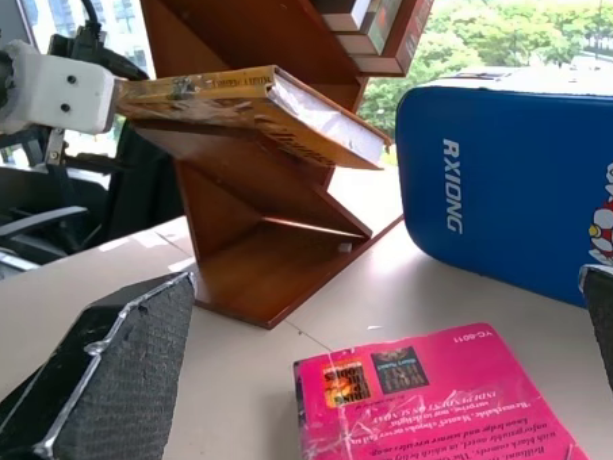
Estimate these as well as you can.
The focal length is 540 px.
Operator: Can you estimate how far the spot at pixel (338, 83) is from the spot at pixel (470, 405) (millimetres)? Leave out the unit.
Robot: 362
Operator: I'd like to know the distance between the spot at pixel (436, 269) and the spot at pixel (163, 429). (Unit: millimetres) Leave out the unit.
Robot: 459
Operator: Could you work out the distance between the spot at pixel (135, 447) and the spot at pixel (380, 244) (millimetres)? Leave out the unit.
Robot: 523
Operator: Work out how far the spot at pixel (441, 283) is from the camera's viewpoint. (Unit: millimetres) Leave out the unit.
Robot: 493
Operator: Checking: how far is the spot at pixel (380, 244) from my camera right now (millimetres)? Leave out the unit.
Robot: 586
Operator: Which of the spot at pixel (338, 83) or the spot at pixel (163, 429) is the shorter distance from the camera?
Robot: spot at pixel (163, 429)
